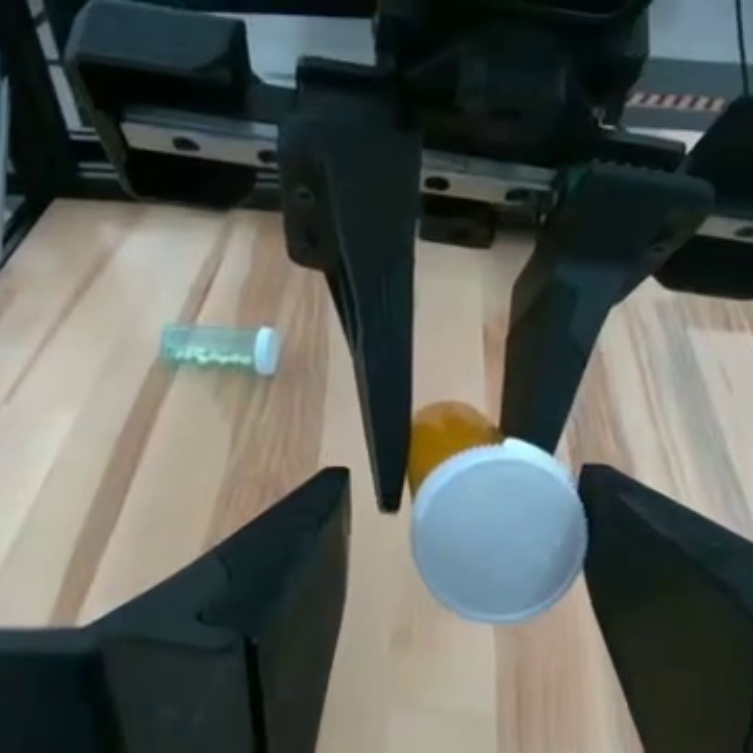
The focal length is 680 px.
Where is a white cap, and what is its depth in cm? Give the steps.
Location: (498, 532)
Endpoints: (478, 447), (517, 623)
Size in the image = sqrt((517 - 478)^2 + (623 - 447)^2) = 180 px
True size: about 2.6 cm
Distance from the camera = focal length * true size / size in the image = 680 * 2.6 / 180 = 9.8 cm
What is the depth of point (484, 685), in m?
0.274
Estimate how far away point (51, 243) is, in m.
0.471
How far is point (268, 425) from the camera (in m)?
0.364
